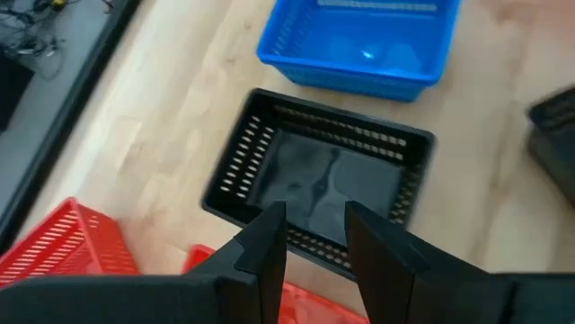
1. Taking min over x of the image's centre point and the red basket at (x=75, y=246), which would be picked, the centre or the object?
the object
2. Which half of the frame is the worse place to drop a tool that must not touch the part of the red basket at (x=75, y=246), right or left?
left
